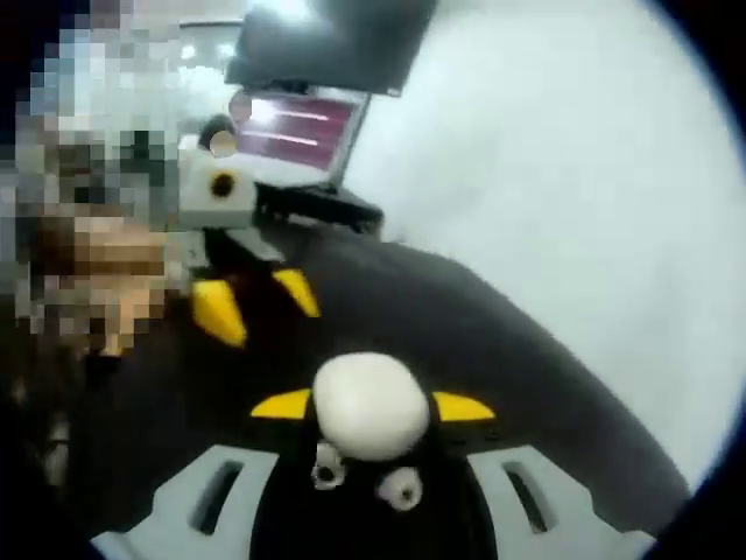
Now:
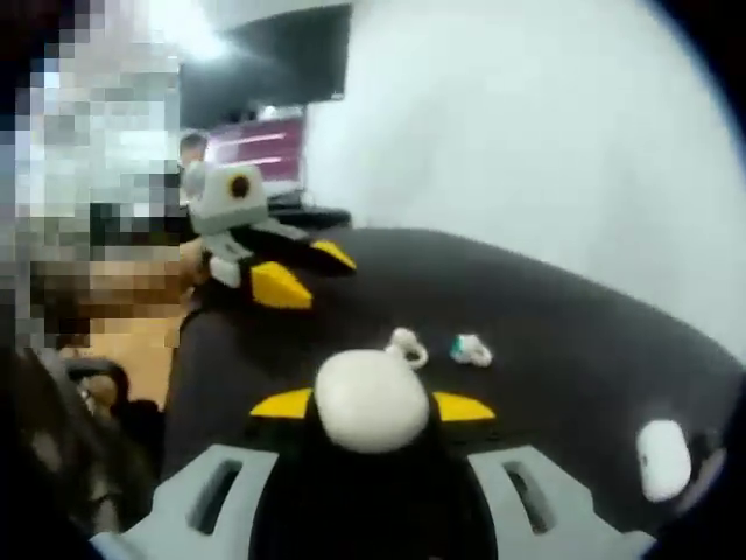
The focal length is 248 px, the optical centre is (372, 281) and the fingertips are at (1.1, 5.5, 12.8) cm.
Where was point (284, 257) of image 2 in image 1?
[242, 277]
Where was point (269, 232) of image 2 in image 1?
[240, 244]
